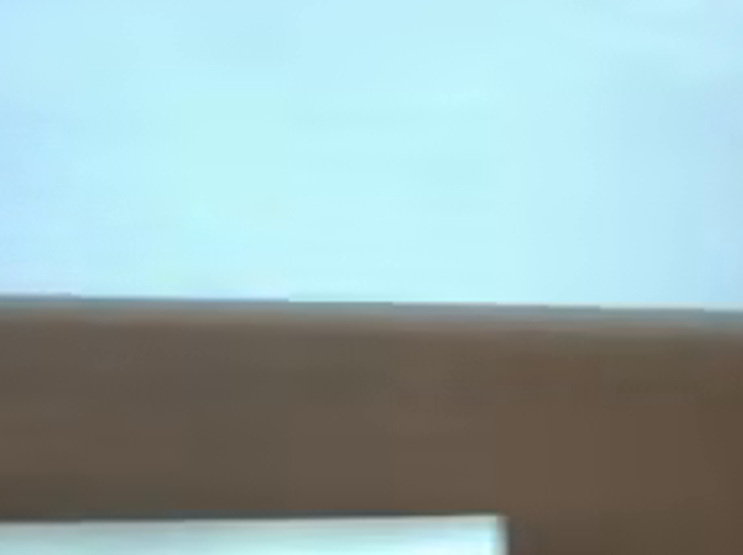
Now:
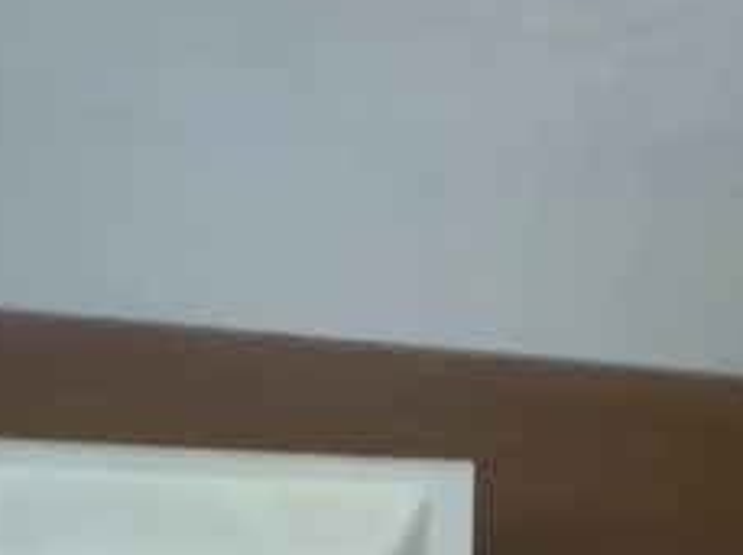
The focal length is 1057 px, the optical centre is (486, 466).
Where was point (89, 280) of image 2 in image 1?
[125, 274]
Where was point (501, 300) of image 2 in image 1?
[532, 263]
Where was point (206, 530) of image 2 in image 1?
out of view
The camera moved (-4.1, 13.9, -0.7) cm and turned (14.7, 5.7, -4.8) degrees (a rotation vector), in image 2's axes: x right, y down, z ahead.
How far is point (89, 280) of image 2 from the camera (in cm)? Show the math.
Same point in image 1: (125, 274)
Lens distortion: small
Corrected for the turn = (125, 274) rotated by (-14.7, -5.7, 4.8) degrees = (17, 511)
Parallax in y = 511 - 280 = 231 px
Pixels from centre = 511 - 466 = 45 px
Depth = (focal length * move down - pixels from centre * move ahead) / parallax = (1057 * 13.9 - 45 * (-0.7)) / 231 = (14692.3 - (-31.5)) / 231 = 14723.8 / 231 = 63.7 cm
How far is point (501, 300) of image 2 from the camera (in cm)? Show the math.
Same point in image 1: (532, 263)
Lens distortion: small
Corrected for the turn = (532, 263) rotated by (-14.7, -5.7, 4.8) degrees = (432, 537)
Parallax in y = 537 - 300 = 237 px
Pixels from centre = 537 - 466 = 71 px
Depth = (focal length * move down - pixels from centre * move ahead) / parallax = (1057 * 13.9 - 71 * (-0.7)) / 237 = (14692.3 - (-49.7)) / 237 = 14742 / 237 = 62.2 cm
